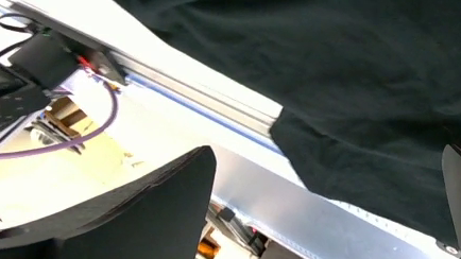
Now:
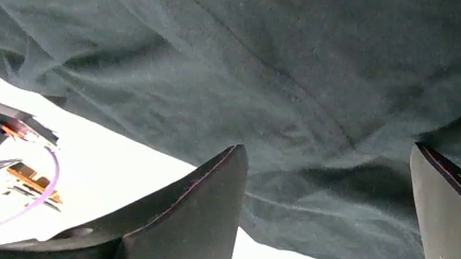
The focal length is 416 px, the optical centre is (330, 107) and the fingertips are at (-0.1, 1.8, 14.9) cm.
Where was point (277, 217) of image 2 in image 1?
[339, 166]
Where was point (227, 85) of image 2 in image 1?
[349, 36]
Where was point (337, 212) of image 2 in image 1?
[413, 160]
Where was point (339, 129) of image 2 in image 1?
[460, 78]
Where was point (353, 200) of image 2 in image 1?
[435, 148]
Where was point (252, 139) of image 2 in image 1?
[354, 86]
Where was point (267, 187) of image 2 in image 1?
[351, 132]
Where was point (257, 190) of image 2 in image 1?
[341, 134]
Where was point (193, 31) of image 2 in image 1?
out of view
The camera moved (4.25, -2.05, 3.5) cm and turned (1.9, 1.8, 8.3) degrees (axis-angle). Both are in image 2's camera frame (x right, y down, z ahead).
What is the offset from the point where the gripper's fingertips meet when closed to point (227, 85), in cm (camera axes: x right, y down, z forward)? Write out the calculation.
Same point in image 1: (349, 36)
Lens distortion: small
Corrected for the turn = (349, 36) rotated by (-1.9, -1.8, -8.3) degrees = (327, 49)
Disparity in x = 327 - 227 = 100 px
Pixels from centre = 327 - 330 = -3 px
Depth = (focal length * move right - pixels from centre * move ahead) / disparity = (416 * 4.25 - (-3) * 3.5) / 100 = (1768 - (-10.5)) / 100 = 1778.5 / 100 = 17.8 cm
Right of the camera = (x - centre x) * depth / focal length = (227 - 330) * 17.8 / 416 = -4.4 cm
Down from the camera = (y - centre y) * depth / focal length = (85 - 107) * 17.8 / 416 = -0.9 cm
Offset = (right, down, depth) - fingertips = (-4.4, -0.9, 17.8) - (-0.1, 1.8, 14.9) = (-4.3, -2.7, 2.9) cm
Would the fingertips close on that exact spot? no
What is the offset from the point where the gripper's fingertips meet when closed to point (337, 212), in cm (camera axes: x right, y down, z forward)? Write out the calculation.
Same point in image 1: (413, 160)
Lens distortion: small
Corrected for the turn = (413, 160) rotated by (-1.9, -1.8, -8.3) degrees = (408, 162)
Disparity in x = 408 - 337 = 71 px
Pixels from centre = 408 - 330 = 78 px
Depth = (focal length * move right - pixels from centre * move ahead) / disparity = (416 * 4.25 - 78 * 3.5) / 71 = (1768 - 273) / 71 = 1495 / 71 = 21.1 cm
Right of the camera = (x - centre x) * depth / focal length = (337 - 330) * 21.1 / 416 = 0.4 cm
Down from the camera = (y - centre y) * depth / focal length = (212 - 107) * 21.1 / 416 = 5.3 cm
Offset = (right, down, depth) - fingertips = (0.4, 5.3, 21.1) - (-0.1, 1.8, 14.9) = (0.5, 3.5, 6.2) cm
Would the fingertips close on that exact spot? no
